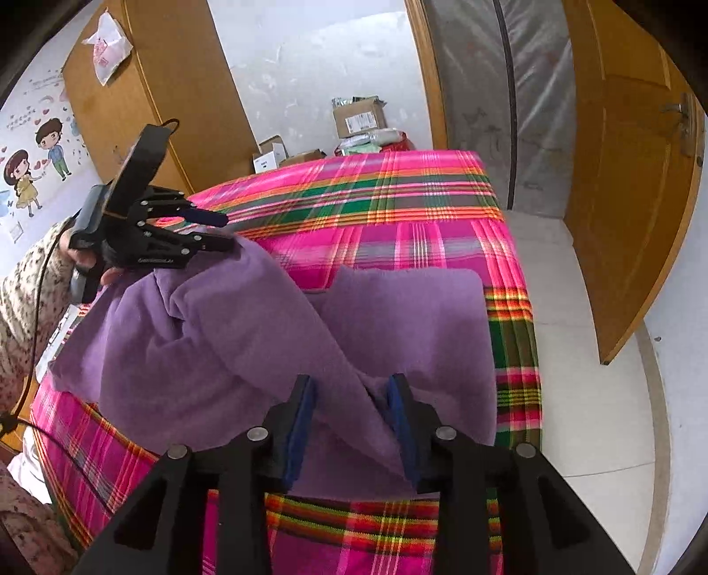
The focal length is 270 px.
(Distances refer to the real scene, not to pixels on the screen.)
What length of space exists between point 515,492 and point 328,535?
0.328ft

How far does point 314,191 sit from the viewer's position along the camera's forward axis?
1.284ft

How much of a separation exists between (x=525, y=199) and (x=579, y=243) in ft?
1.518

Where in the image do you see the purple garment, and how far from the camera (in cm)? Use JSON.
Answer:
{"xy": [265, 335], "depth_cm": 16.0}

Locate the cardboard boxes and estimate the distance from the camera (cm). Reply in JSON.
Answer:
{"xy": [359, 115], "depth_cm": 94.7}

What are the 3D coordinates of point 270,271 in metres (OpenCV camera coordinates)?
(-0.060, -0.029, 0.194)

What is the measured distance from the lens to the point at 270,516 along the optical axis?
0.113m

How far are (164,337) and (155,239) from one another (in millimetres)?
90

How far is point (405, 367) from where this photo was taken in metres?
0.143

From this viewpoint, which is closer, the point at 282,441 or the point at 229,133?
the point at 282,441

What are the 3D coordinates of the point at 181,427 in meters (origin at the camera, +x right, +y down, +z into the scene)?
(-0.112, 0.077, 0.143)

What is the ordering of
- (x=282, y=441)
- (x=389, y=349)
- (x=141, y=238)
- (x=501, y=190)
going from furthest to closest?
(x=501, y=190)
(x=141, y=238)
(x=389, y=349)
(x=282, y=441)

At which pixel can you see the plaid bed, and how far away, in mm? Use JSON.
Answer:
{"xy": [398, 199], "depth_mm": 312}

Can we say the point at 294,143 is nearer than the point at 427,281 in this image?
No

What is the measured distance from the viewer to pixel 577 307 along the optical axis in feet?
2.923

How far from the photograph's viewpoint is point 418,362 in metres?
0.142

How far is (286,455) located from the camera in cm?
7.0

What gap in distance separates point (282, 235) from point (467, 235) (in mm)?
208

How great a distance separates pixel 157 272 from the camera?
216 millimetres

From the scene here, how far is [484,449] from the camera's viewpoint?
0.071 m
